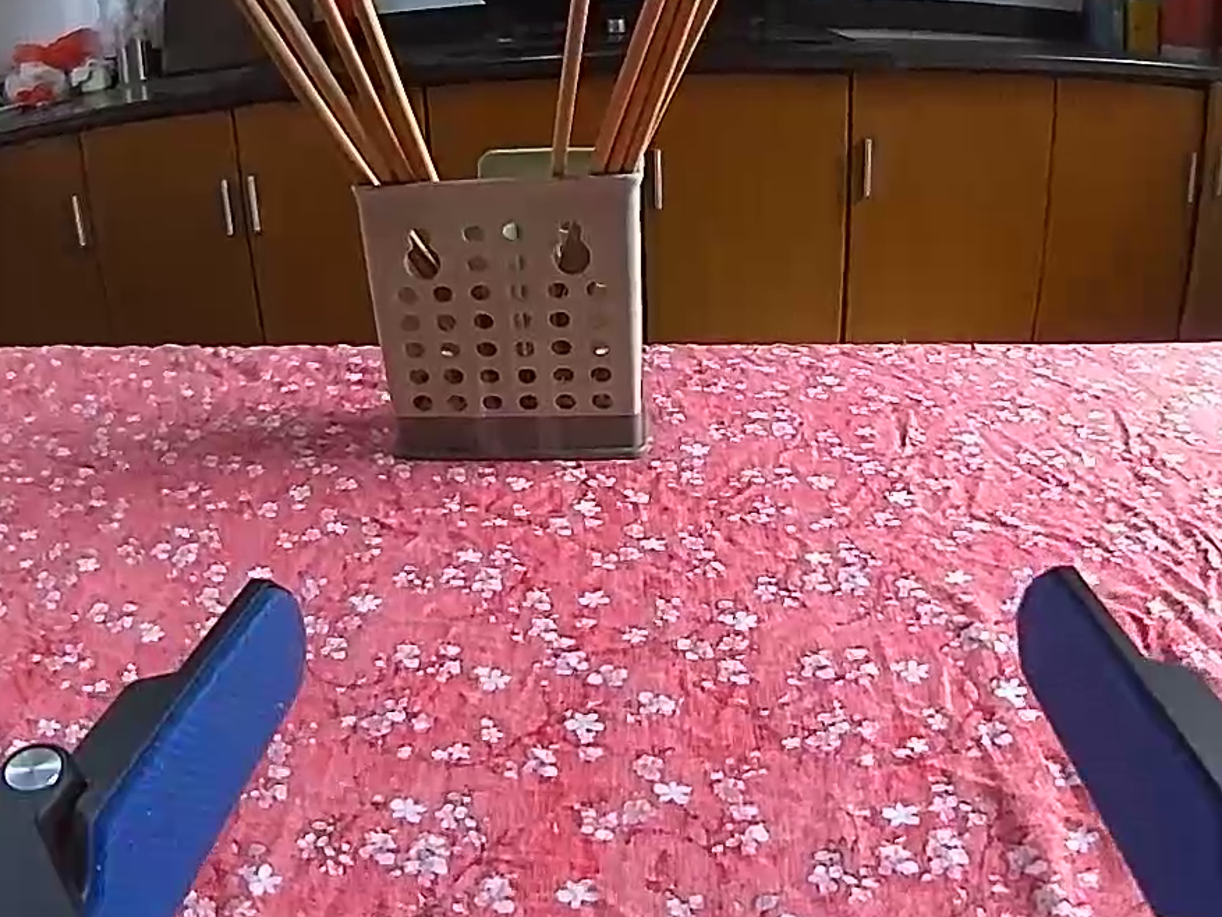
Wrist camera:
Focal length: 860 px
distance from camera to the perforated holder ... 390 mm.
estimated width of the perforated holder ... 127 mm.
depth at the chopstick at (374, 31) ... 319 mm.
